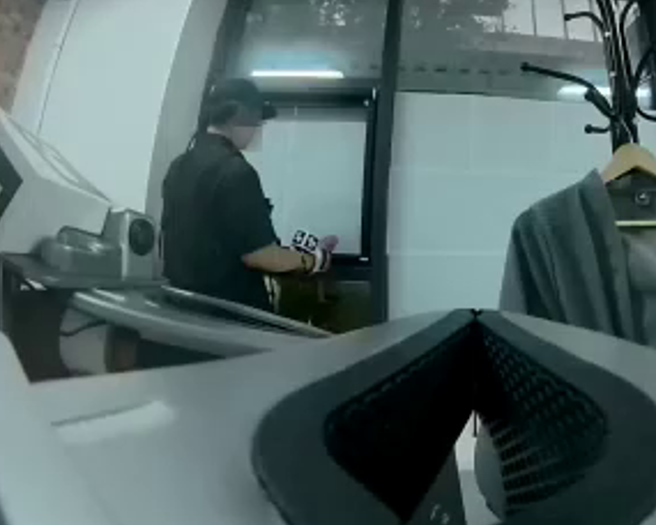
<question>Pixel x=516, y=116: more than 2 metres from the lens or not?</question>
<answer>No</answer>
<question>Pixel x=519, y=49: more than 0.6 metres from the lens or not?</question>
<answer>Yes</answer>
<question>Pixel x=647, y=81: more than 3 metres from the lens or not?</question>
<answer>No</answer>
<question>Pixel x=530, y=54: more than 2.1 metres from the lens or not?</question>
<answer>No</answer>
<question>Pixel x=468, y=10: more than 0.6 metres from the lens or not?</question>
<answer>Yes</answer>
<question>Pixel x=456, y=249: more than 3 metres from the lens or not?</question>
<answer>No</answer>
